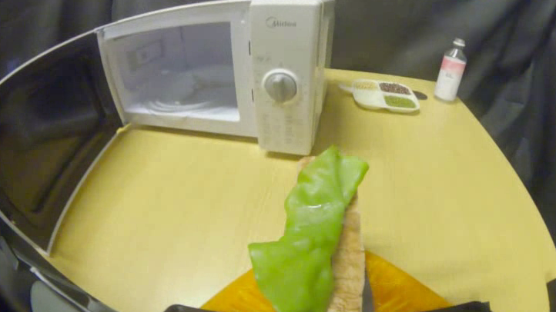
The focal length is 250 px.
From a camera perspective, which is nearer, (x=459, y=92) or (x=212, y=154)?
(x=212, y=154)

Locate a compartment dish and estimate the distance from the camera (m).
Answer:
(384,95), 0.539 m

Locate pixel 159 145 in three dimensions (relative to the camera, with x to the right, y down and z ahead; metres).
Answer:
(-0.229, -0.020, 0.434)

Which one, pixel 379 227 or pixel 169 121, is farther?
pixel 169 121

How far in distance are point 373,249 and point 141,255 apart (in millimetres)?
289

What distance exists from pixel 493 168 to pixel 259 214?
428mm

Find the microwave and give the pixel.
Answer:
(229, 71)

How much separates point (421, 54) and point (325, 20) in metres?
0.489

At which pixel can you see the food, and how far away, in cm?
(321, 243), 9.1 cm

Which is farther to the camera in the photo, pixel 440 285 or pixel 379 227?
pixel 379 227

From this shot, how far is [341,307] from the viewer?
79 millimetres

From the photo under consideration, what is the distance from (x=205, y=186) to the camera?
35.4cm

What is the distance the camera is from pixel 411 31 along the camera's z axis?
547mm

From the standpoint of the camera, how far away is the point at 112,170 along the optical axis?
38.2 centimetres

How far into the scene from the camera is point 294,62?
0.281m

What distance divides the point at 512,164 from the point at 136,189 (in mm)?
1153

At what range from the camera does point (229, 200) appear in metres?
0.331

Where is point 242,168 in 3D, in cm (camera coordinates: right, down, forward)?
(-5.5, 2.2, 38.1)

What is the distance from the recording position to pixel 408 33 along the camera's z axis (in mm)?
557

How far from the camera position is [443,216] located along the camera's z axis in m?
0.276

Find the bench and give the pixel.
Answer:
(175, 213)

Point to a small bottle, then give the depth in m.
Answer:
(450,69), 0.469 m
